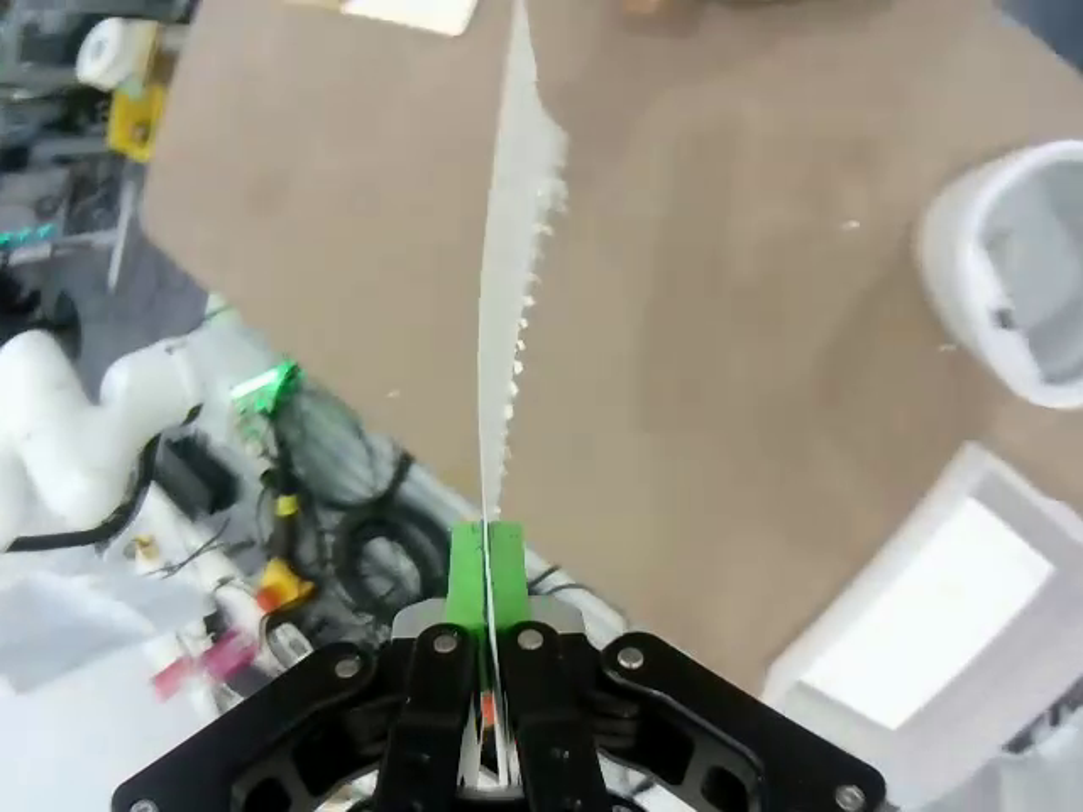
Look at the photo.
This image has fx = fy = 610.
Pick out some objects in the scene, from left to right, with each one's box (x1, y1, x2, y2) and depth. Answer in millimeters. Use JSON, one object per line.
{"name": "white tape roll", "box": [76, 19, 144, 91], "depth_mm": 1244}
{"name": "yellow plastic part", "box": [107, 85, 168, 162], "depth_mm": 1578}
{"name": "yellow plastic part", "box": [259, 558, 315, 607], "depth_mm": 908}
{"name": "yellow plastic part", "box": [276, 494, 300, 518], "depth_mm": 821}
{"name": "white plastic bin", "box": [763, 445, 1083, 810], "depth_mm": 418}

